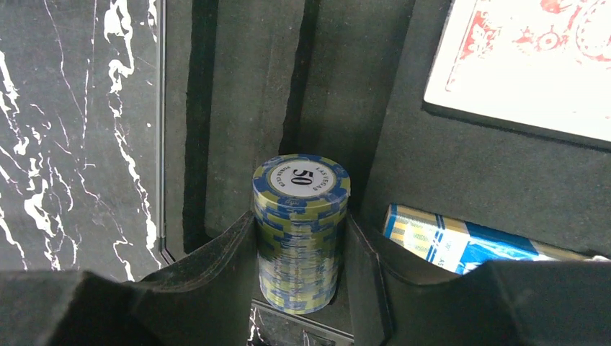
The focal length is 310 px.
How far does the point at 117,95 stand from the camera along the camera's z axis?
22.1 centimetres

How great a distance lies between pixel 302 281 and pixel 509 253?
8.3cm

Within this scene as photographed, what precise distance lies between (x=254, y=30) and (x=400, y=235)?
0.378 ft

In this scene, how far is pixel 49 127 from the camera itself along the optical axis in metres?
0.25

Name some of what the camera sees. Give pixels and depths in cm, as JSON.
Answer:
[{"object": "blue card deck", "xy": [447, 241], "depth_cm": 12.6}, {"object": "red card deck", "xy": [525, 58], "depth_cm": 9.6}]

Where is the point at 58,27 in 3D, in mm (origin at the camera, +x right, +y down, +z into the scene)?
(-172, -104, 215)

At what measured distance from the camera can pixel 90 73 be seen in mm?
221

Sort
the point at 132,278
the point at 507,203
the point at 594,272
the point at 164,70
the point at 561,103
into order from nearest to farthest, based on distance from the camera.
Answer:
1. the point at 594,272
2. the point at 561,103
3. the point at 507,203
4. the point at 164,70
5. the point at 132,278

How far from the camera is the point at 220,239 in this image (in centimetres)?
10.4

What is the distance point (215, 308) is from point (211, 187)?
4.68 inches

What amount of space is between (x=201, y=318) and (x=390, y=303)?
1.61 inches

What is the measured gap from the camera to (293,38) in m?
0.13

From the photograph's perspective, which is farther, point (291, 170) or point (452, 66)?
point (291, 170)

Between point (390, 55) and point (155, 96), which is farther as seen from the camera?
point (155, 96)

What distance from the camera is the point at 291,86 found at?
13.4cm

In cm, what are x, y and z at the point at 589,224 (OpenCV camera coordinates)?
(10.6, 1.8, 11.6)

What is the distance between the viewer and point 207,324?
0.219 feet

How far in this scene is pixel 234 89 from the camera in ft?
0.54
